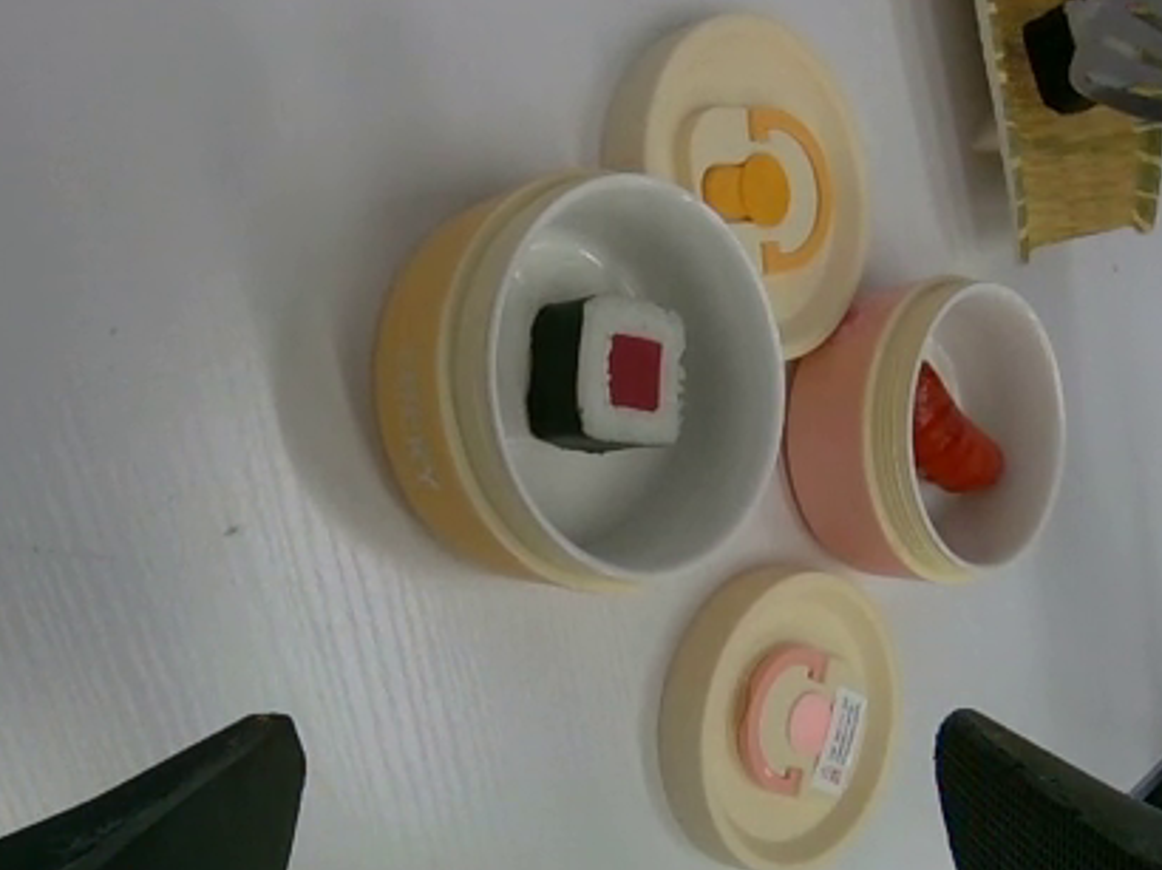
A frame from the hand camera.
**Question:** how far away is the sushi roll from the camera in this shot
Reply in plain English.
**Answer:** Close to 30.9 centimeters.

**Question:** gripper aperture needed for the sushi roll? Reply in plain English.
**Answer:** Somewhere near 4.5 centimeters.

